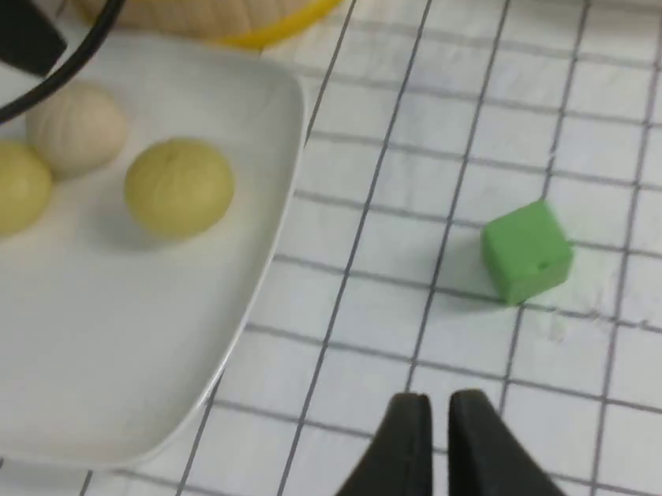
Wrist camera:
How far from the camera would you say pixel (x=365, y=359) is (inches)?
14.0 inches
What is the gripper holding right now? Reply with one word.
Nothing
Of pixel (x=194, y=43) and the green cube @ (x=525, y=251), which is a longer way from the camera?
Pixel (x=194, y=43)
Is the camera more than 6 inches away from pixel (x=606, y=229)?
Yes
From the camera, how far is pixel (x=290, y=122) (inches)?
15.8 inches
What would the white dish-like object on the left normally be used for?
Holding food or small items
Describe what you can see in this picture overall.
A white surface marked with a dark grid has a green cube sitting on it. To the left is a white tray or dish with a few rounded yellowish and beige objects in it, and part of a yellow-rimmed object is at the top. Dark gripper tips show at the bottom edge, and a black object with a cable-like part is in the upper left corner.
